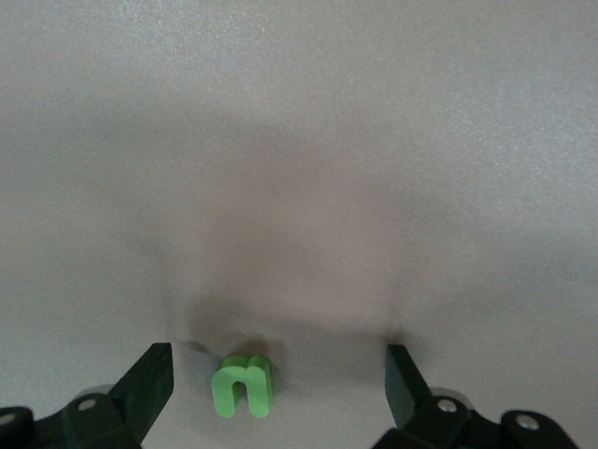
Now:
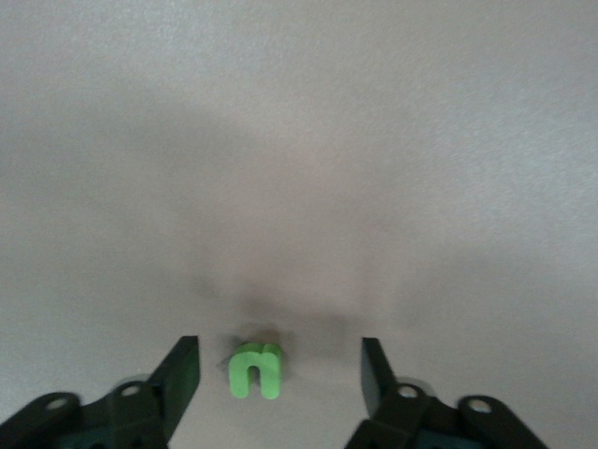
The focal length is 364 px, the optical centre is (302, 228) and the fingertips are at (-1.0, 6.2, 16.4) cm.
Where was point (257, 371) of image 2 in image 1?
[243, 388]
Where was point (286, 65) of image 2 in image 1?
[270, 40]
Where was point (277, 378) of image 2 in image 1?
[265, 394]
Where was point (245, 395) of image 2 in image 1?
[231, 414]
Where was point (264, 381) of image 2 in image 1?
[252, 398]
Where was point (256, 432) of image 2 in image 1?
out of view
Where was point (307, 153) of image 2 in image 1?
[301, 141]
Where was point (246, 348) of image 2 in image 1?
[230, 362]
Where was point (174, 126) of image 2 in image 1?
[147, 119]
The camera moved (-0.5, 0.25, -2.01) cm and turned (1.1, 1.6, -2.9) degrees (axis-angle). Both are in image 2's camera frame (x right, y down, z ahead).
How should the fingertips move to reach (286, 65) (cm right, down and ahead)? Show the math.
Same point in image 1: (270, 40)
Lens distortion: small
With the camera's turn undone = (270, 40) rotated by (-1.1, -1.6, 2.9) degrees = (269, 47)
Disparity in y = 47 - 65 = -18 px
Pixels from centre = 47 - 228 = -181 px
Depth = (focal length * move down - pixels from centre * move ahead) / disparity = (364 * 0.25 - (-181) * (-2.01)) / (-18) = (91 - 363.81) / (-18) = -272.81 / (-18) = 15.2 cm
Right of the camera = (x - centre x) * depth / focal length = (286 - 302) * 15.2 / 364 = -0.7 cm
Down from the camera = (y - centre y) * depth / focal length = (65 - 228) * 15.2 / 364 = -6.8 cm
From the fingertips = (right, down, depth) - fingertips = (-0.7, -6.8, 15.2) - (-1.0, 6.2, 16.4) = (0.3, -13.0, -1.2) cm
Would closing now pinch that exact spot? no
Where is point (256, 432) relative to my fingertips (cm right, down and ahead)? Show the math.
Same point in image 1: out of view, so can't triangulate
Depth by eye ~ 17.9 cm
Right of the camera = (x - centre x) * depth / focal length = (256 - 302) * 17.9 / 364 = -2.3 cm
Down from the camera = (y - centre y) * depth / focal length = (432 - 228) * 17.9 / 364 = 10.0 cm
From the fingertips = (right, down, depth) - fingertips = (-2.3, 10.0, 17.9) - (-1.0, 6.2, 16.4) = (-1.3, 3.8, 1.5) cm
Would closing now pinch that exact spot? no
